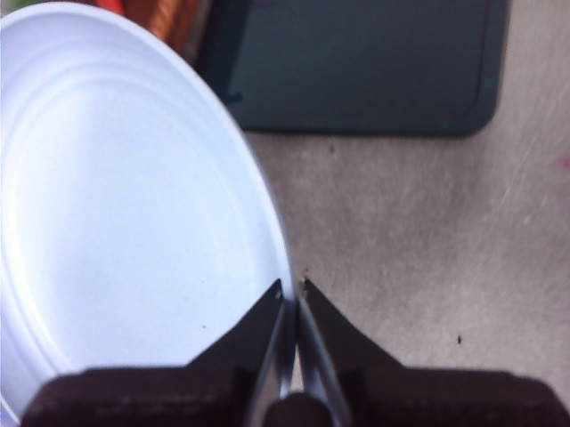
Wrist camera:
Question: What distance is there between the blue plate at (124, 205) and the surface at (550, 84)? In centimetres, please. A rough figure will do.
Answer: 28

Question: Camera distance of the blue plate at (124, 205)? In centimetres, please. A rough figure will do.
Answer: 17

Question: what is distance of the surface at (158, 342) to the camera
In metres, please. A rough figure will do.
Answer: 0.18

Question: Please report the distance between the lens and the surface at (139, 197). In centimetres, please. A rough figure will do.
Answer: 17

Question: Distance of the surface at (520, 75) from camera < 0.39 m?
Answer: Yep

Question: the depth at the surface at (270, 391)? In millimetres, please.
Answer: 94

